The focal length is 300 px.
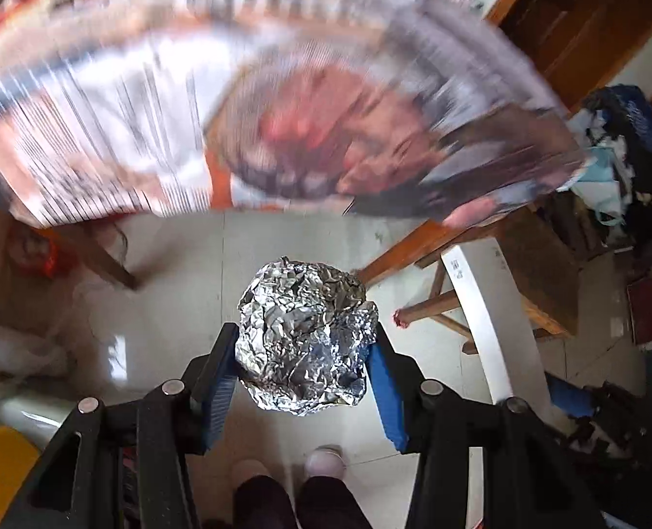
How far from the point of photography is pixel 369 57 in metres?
0.15

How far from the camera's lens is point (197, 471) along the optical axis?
0.60 m

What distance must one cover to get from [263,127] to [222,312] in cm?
66.0

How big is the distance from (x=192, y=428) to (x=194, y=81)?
0.18 m

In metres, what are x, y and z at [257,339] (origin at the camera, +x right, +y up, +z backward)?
(-0.022, -0.025, -0.094)

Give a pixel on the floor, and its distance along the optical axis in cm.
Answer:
(186,253), 78.4 cm

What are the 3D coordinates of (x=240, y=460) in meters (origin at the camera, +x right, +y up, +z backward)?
(-0.214, -0.526, -0.649)

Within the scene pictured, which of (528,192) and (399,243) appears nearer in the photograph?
(528,192)

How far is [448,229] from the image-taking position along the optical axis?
18.98 inches

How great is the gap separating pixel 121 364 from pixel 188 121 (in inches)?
29.34

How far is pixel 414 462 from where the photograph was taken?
0.78 metres

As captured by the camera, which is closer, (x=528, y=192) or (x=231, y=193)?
(x=231, y=193)

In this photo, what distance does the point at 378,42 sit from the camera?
0.16 meters

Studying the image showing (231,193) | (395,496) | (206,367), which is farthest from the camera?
(395,496)

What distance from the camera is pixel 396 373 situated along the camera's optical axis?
3.28 inches

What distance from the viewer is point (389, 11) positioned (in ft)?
0.66

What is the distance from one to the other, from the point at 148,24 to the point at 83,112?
75 millimetres

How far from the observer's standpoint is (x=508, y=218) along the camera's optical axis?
0.56 metres

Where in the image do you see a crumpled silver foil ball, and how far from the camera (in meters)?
(305, 336), 0.095 meters
